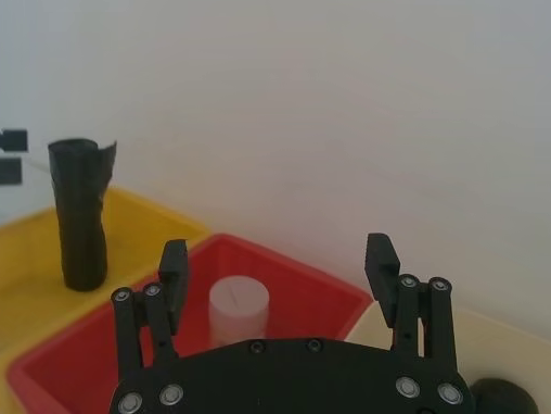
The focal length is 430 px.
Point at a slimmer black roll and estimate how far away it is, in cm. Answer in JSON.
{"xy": [79, 166], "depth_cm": 40.8}
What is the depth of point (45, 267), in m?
0.49
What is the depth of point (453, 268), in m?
0.40
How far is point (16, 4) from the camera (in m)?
0.69
